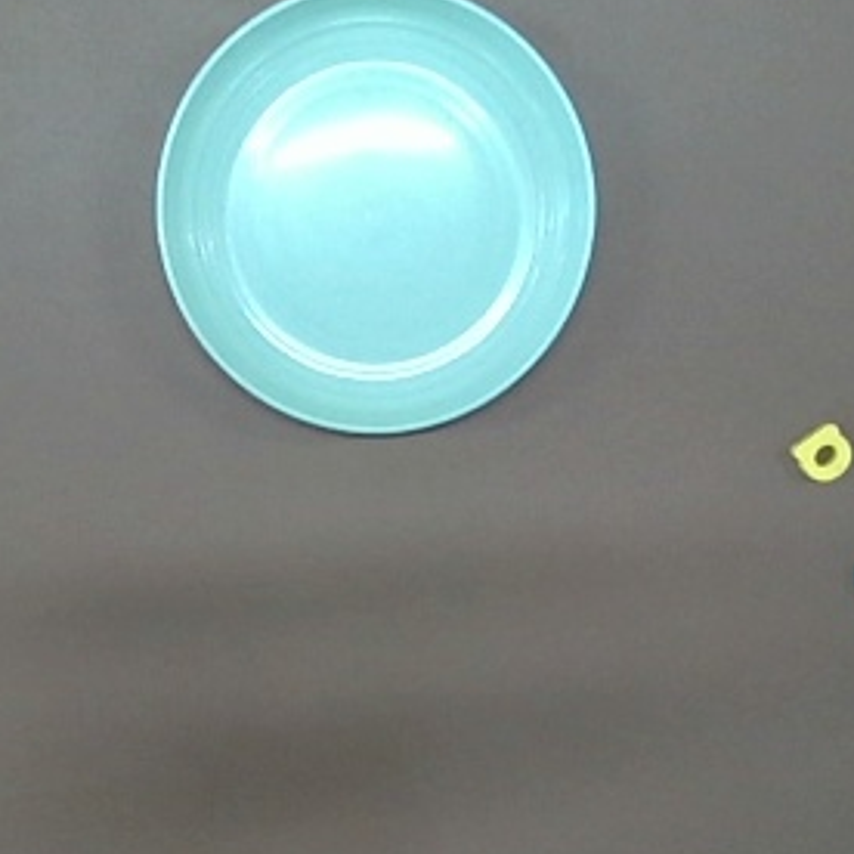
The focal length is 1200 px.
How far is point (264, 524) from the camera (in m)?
0.595
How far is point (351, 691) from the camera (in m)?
0.615
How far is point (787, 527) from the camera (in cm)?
60.1
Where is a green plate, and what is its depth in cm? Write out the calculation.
Location: (375, 205)
Edges: (217, 48), (534, 365)
Span in pixels = √((534 − 217)² + (365 − 48)²) = 448 px
Real span ≈ 20.0 cm
Depth = focal length × real span / span in pixels = 1200 × 20.0 / 448 = 53.6 cm
